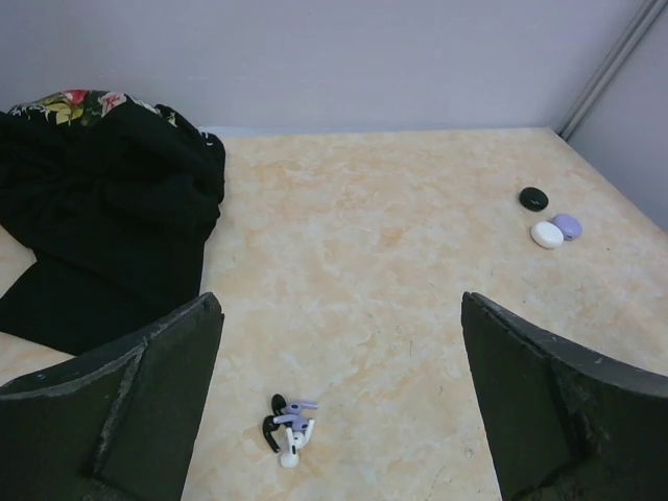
**Question:** Can you see if the black cloth located at column 112, row 198 is left of the fingertips?
**Answer:** Yes

**Question:** How far forward until the jaws are level with the black cloth located at column 112, row 198? Measure in m.
**Answer:** Roughly 0.257 metres

